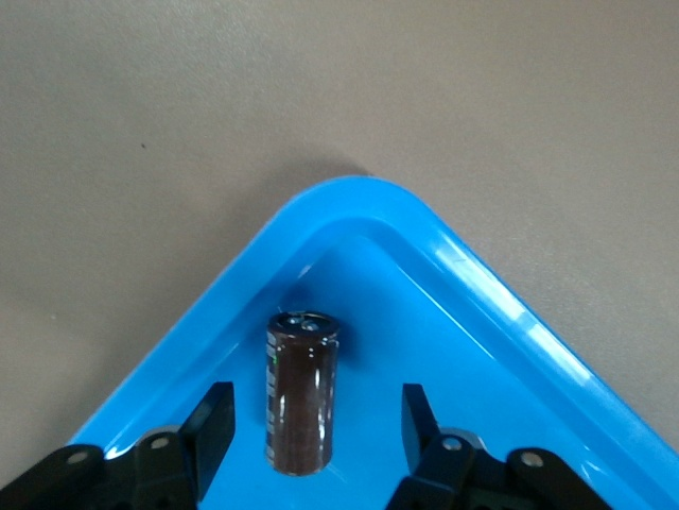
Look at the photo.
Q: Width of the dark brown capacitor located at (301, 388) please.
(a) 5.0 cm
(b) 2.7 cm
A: (b) 2.7 cm
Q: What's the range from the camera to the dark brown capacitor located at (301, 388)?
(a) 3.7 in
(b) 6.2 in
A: (b) 6.2 in
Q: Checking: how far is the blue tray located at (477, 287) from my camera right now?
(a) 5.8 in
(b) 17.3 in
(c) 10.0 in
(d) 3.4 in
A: (a) 5.8 in
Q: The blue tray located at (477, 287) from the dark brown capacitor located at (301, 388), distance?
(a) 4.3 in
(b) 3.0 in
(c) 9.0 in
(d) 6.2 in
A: (b) 3.0 in
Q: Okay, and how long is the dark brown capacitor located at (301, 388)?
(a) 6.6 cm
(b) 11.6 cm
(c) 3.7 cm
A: (a) 6.6 cm
